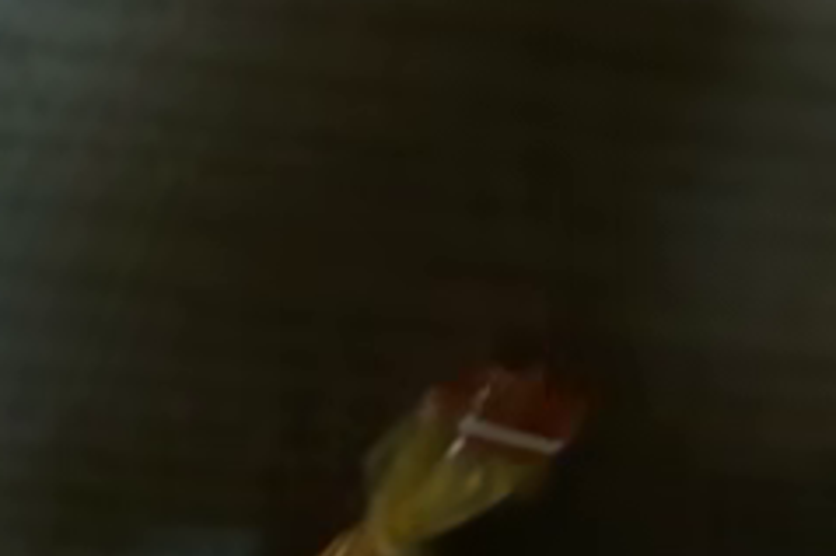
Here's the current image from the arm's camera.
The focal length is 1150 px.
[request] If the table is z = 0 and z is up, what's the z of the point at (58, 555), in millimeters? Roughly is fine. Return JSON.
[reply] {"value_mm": 0}
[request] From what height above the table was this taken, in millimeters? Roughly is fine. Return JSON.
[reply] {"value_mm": 86}
